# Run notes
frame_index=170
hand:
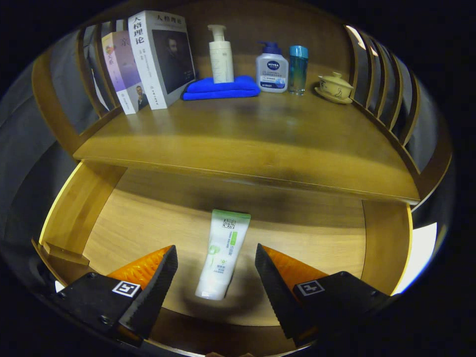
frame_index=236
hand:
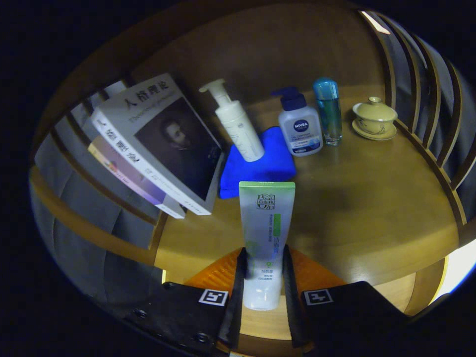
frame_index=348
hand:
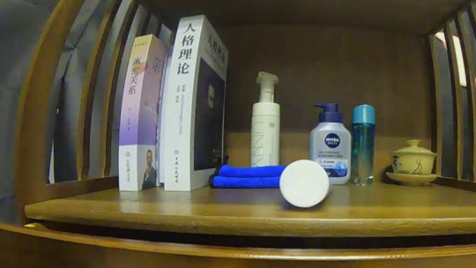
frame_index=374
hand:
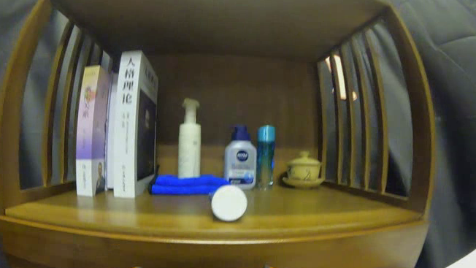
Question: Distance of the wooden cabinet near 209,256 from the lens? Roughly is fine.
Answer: 182mm

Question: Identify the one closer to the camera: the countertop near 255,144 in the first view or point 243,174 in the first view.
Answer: point 243,174 in the first view

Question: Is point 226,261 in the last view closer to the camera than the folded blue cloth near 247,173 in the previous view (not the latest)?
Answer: yes

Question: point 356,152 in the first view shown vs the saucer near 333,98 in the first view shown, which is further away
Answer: the saucer near 333,98 in the first view shown

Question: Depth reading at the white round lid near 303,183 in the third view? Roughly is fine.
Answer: 201mm

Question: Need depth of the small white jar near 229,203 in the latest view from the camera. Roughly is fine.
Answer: 227mm

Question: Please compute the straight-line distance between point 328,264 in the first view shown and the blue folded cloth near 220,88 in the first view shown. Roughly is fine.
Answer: 358mm

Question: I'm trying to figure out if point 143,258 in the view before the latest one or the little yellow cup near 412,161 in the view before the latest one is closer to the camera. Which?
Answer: point 143,258 in the view before the latest one

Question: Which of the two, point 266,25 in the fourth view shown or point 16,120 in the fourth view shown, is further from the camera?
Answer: point 266,25 in the fourth view shown

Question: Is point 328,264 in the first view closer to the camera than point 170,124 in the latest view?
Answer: yes

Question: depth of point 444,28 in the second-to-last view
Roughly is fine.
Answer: 413mm

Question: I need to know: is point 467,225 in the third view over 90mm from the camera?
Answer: yes

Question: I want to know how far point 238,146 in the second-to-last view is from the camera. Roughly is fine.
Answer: 531mm

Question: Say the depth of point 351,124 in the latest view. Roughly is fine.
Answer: 445mm

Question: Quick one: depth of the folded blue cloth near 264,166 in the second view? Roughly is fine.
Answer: 257mm

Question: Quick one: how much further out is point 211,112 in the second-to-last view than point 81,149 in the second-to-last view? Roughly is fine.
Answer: 100mm

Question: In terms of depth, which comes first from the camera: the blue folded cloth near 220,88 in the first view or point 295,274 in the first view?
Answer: point 295,274 in the first view

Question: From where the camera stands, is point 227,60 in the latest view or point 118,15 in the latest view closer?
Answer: point 118,15 in the latest view

